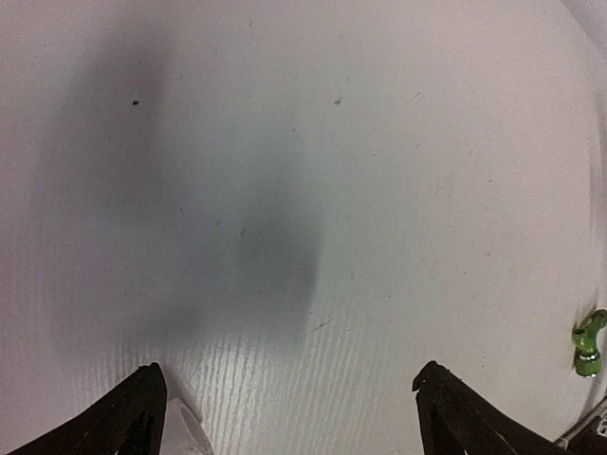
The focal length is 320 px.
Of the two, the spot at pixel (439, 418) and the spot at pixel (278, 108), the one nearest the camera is the spot at pixel (439, 418).
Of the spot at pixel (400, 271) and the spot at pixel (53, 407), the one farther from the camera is the spot at pixel (400, 271).
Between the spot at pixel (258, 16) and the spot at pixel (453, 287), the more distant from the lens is the spot at pixel (453, 287).
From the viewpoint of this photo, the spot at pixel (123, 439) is 69 mm away.
